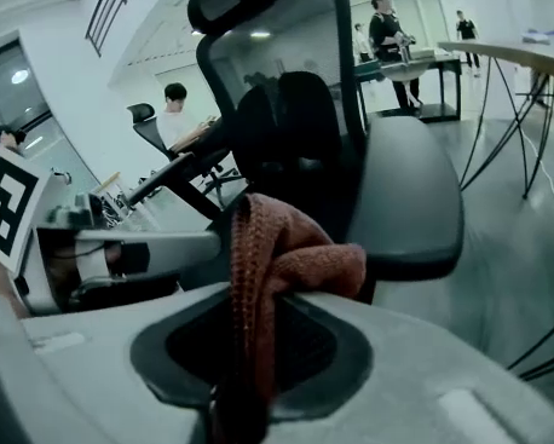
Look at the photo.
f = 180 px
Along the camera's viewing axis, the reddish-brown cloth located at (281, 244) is 10.1 centimeters out.
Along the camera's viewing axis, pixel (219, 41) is 37.8 centimeters out.
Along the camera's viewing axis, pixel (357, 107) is 33.8 centimeters out.
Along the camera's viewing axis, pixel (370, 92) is 339.3 centimeters out.
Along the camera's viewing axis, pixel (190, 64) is 339.0 centimeters out.
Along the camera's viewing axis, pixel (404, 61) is 102.8 centimeters out.
